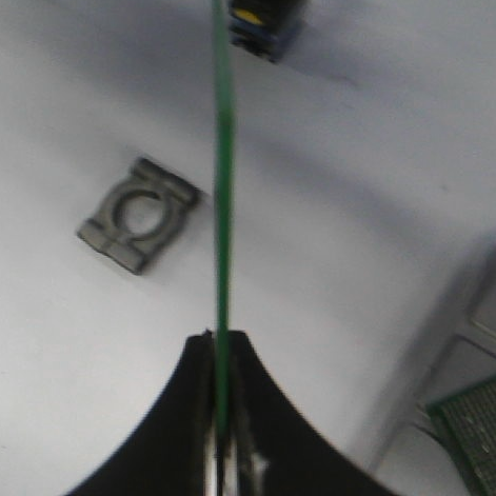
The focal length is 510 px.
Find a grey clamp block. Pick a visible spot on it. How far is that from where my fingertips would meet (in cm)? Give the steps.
Where the fingertips would meet: at (219, 372), depth: about 11.7 cm
Grey clamp block: at (104, 232), depth: about 24.9 cm
Ahead = object depth - fingertip depth = 24.9 - 11.7 = 13.2 cm
Right of the fingertips: about -5.5 cm
Down from the fingertips: about -3.2 cm
Distance = sqrt(ahead^2 + right^2 + down^2) = sqrt(13.2^2 + (-5.5)^2 + (-3.2)^2) = 14.7 cm
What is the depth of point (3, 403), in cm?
24.1
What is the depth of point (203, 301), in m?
0.246
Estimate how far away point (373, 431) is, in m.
0.220
